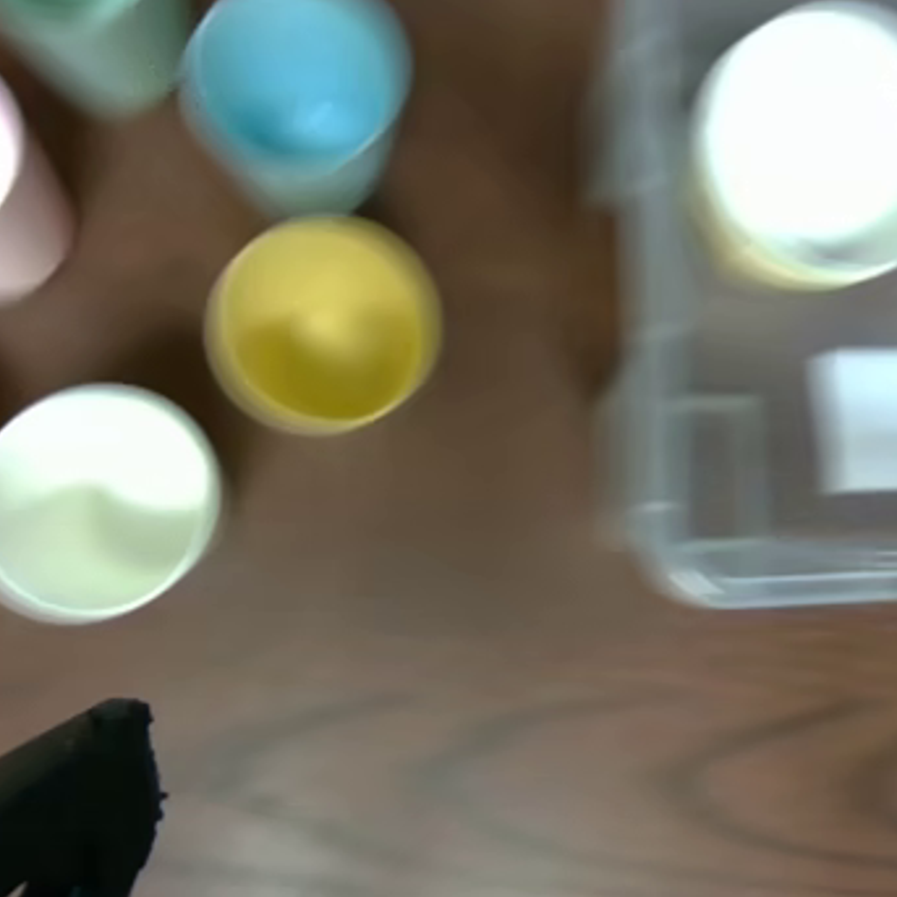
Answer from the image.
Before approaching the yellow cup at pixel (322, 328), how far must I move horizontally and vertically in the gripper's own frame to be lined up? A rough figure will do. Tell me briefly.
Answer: It's 0.10m left and 0.05m down.
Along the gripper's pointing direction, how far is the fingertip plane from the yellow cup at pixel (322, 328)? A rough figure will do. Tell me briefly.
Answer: 0.29m more.
